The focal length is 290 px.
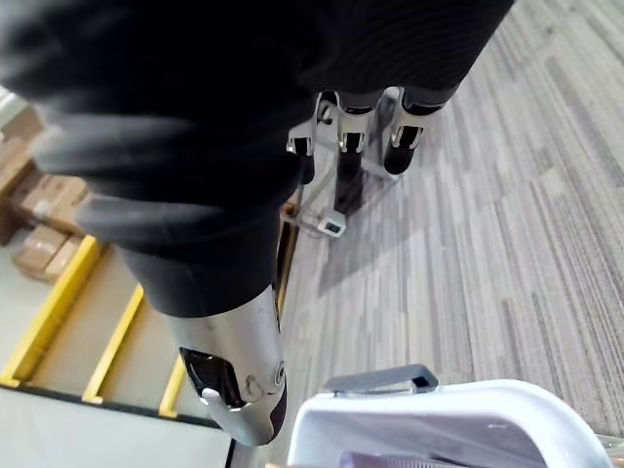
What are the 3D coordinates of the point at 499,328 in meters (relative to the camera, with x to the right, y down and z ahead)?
(0.476, 0.205, 0.724)

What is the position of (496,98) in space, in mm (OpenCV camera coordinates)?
(650, -492, 1003)

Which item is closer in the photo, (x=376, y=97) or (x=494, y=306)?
(x=376, y=97)

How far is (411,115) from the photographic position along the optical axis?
13.0 centimetres

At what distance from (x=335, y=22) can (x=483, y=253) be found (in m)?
0.940

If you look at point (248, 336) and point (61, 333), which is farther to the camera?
point (61, 333)

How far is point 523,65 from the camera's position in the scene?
0.944 m

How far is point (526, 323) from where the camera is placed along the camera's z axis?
26.51 inches

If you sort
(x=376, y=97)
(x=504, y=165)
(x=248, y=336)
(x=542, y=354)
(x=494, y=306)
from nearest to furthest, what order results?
(x=248, y=336) < (x=376, y=97) < (x=542, y=354) < (x=494, y=306) < (x=504, y=165)

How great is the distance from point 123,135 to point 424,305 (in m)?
1.040

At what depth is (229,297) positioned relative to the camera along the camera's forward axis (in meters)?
0.060

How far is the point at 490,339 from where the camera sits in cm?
73.5

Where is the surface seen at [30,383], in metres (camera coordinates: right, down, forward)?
(-1.372, 0.699, 1.460)

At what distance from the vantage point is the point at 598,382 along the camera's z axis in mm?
519

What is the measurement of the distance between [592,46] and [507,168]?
1.159ft

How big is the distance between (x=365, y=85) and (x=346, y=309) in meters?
1.410

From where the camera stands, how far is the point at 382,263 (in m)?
1.276

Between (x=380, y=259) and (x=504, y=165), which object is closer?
(x=504, y=165)

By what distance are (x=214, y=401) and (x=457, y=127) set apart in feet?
4.310

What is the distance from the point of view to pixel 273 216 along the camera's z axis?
62 mm

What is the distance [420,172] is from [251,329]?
1.335m

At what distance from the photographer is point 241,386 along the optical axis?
84 mm

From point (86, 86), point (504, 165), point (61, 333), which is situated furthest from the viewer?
point (61, 333)
